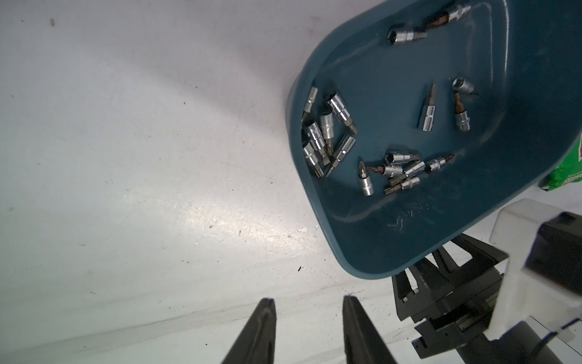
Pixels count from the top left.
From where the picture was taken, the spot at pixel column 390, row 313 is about 0.317 m away.
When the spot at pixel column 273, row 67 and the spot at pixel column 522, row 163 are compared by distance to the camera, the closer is the spot at pixel column 273, row 67.
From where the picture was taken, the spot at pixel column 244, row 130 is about 0.161 m away.
